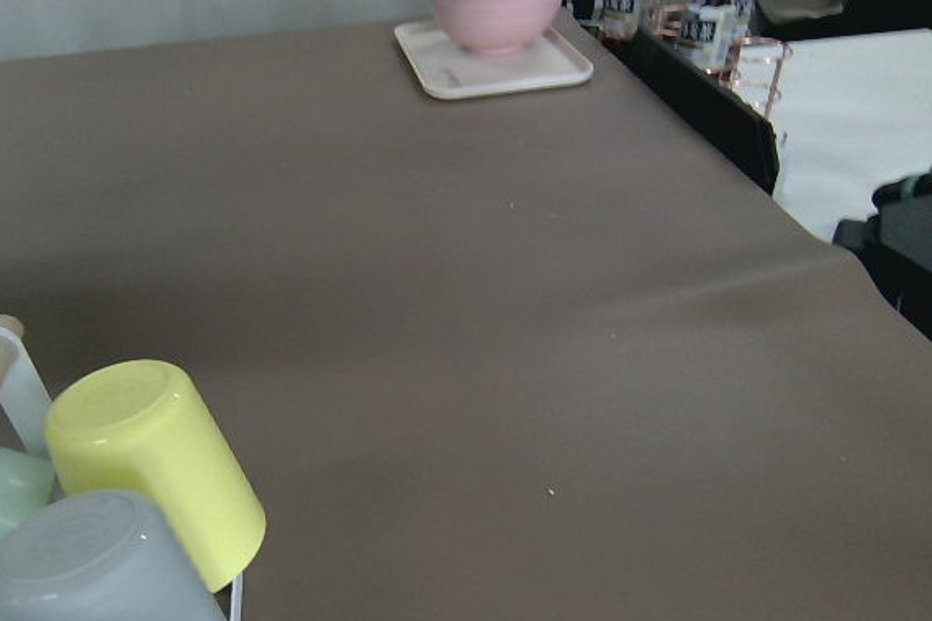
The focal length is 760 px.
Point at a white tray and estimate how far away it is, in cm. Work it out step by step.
Position in the image: (449, 72)
Edges: (408, 59), (587, 59)
Size in pixels = 587 - 408 = 179 px
Physical size: about 24.0 cm
Depth = focal length * physical size / size in pixels = 760 * 24.0 / 179 = 101.9 cm
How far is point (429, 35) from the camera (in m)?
1.128
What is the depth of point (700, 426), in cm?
48.1
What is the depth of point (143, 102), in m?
0.999
